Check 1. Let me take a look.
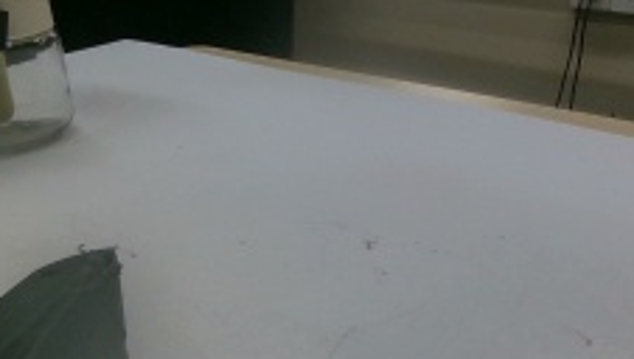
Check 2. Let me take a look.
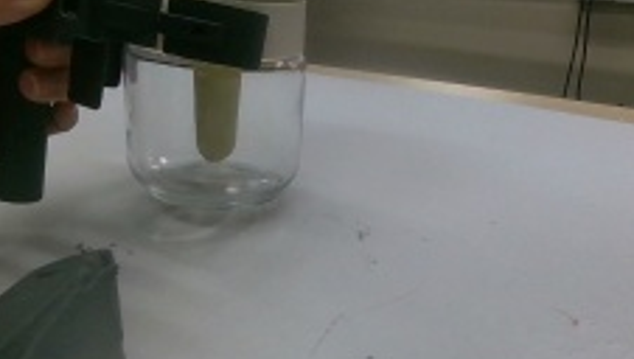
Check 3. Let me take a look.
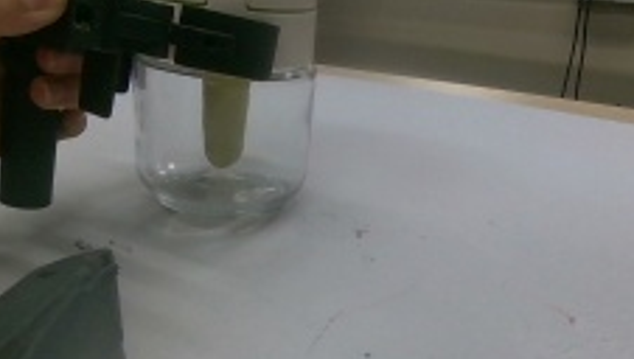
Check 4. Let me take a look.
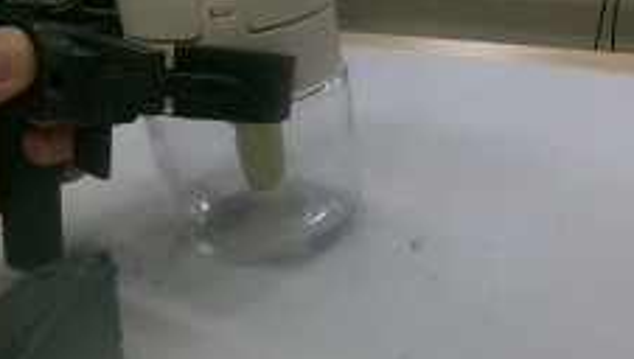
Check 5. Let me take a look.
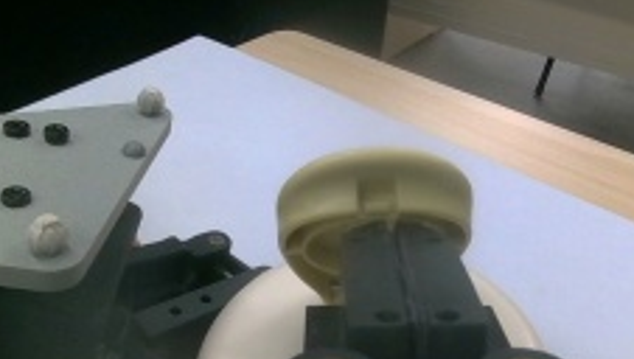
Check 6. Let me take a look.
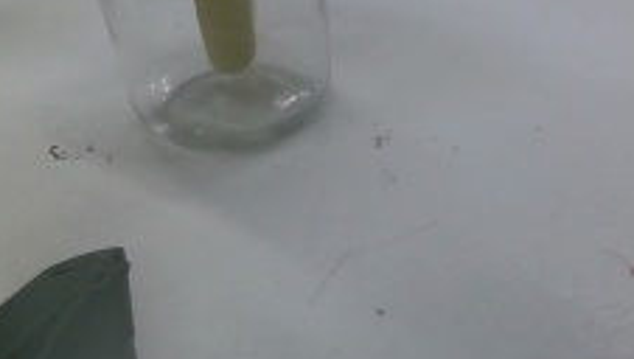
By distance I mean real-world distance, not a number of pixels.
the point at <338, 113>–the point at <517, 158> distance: 77 mm.
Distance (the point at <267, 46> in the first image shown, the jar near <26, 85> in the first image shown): 1073 mm.
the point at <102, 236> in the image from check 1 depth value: 290 mm.
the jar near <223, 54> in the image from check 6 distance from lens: 222 mm.
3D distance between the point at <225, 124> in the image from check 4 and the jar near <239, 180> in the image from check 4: 24 mm.
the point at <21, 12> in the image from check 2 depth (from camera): 222 mm.
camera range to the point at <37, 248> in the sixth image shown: 208 mm.
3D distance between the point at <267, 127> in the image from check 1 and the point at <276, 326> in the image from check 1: 223 mm.
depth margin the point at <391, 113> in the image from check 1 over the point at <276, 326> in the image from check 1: 224 mm.
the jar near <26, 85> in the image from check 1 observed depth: 383 mm.
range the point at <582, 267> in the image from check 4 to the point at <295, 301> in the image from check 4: 108 mm.
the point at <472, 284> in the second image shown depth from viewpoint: 242 mm.
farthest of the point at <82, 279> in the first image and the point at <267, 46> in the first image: The point at <267, 46> in the first image.
